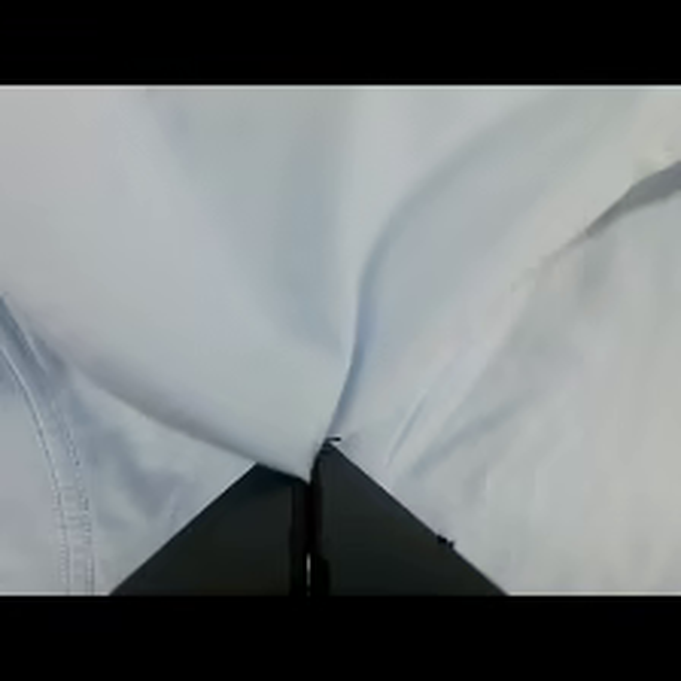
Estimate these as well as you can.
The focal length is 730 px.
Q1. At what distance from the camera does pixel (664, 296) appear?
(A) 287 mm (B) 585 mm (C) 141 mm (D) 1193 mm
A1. A

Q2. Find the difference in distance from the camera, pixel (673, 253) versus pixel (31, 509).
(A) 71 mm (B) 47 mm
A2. A

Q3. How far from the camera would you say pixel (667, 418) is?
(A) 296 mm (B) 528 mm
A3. A

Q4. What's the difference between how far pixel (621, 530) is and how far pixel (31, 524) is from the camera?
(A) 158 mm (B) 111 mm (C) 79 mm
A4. C

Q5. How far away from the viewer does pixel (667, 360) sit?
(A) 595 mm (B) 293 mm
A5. B

